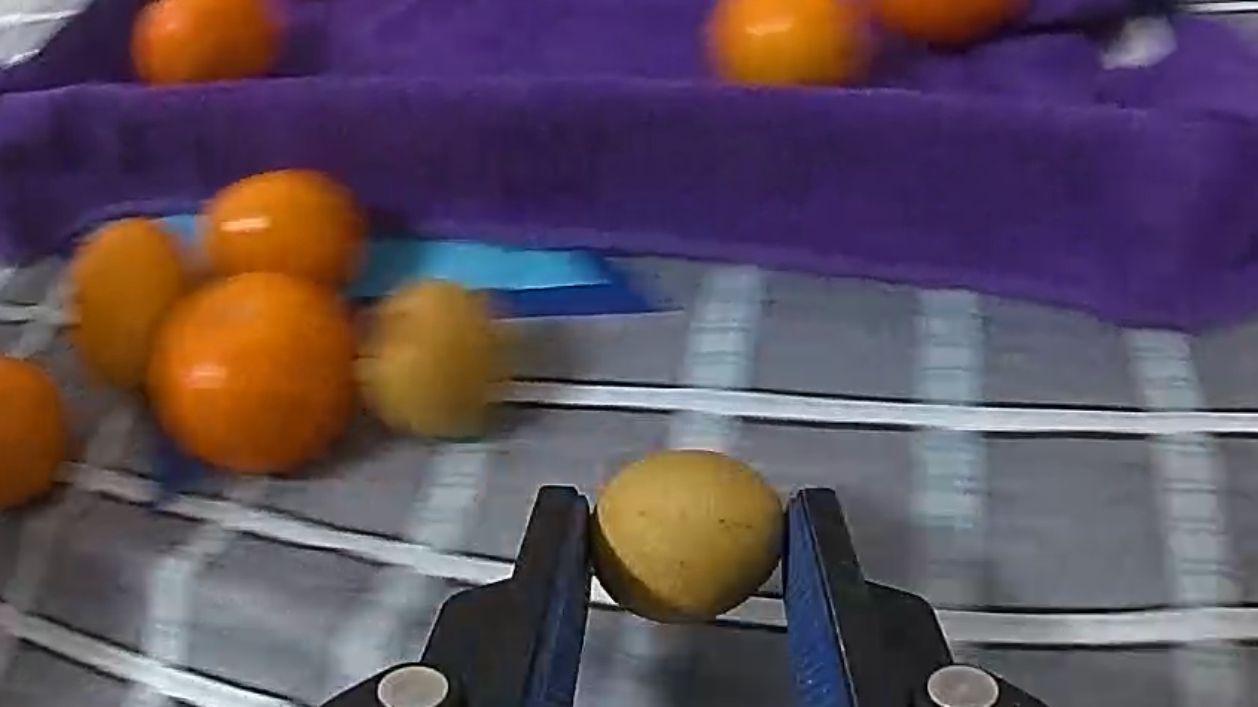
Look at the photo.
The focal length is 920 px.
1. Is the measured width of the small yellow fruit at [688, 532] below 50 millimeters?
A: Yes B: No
A
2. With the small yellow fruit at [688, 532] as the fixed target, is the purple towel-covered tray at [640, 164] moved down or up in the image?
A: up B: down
B
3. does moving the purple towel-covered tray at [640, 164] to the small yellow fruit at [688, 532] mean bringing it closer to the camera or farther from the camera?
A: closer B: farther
A
